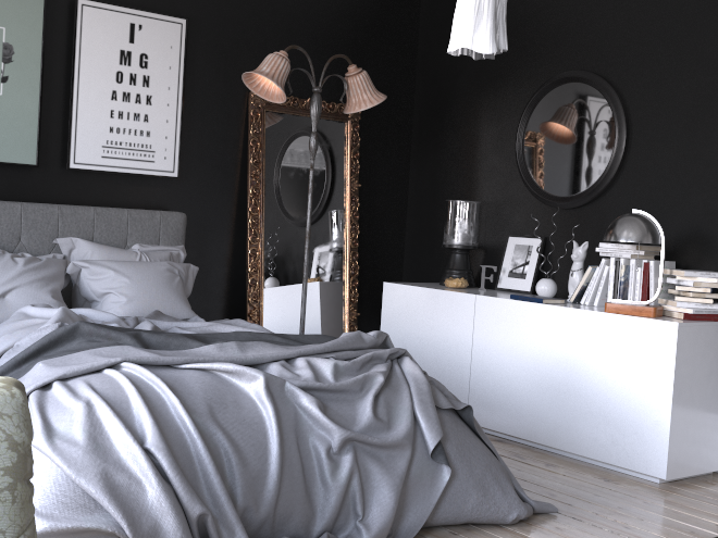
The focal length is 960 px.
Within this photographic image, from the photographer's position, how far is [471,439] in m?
4.38

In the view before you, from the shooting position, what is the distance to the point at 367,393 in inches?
162

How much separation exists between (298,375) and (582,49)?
351 centimetres

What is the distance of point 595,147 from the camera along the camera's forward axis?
6.34 metres

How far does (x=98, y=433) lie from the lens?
3353 mm

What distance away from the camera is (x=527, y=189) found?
682 cm

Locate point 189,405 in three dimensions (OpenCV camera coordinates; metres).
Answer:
(-0.64, 0.52, 3.62)

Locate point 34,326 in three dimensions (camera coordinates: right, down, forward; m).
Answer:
(-1.50, 0.27, 4.40)

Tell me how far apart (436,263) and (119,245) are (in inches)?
101

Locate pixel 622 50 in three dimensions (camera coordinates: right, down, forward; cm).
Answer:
(168, -140, 623)

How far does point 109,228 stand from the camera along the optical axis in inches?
237

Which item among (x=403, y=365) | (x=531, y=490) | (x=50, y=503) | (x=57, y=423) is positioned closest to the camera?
(x=50, y=503)

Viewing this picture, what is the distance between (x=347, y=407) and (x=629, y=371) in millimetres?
2017

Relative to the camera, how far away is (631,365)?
5357 millimetres

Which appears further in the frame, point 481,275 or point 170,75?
point 481,275

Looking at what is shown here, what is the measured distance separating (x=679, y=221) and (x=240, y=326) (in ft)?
8.88

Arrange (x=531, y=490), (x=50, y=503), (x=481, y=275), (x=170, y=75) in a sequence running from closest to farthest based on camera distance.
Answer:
(x=50, y=503)
(x=531, y=490)
(x=170, y=75)
(x=481, y=275)

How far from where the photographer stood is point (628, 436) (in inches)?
211

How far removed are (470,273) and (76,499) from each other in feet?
14.0

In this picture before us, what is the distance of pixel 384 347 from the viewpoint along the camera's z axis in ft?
16.0

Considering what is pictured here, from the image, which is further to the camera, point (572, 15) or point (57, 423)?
point (572, 15)

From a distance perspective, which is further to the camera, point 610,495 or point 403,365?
point 610,495

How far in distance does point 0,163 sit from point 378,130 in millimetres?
2987
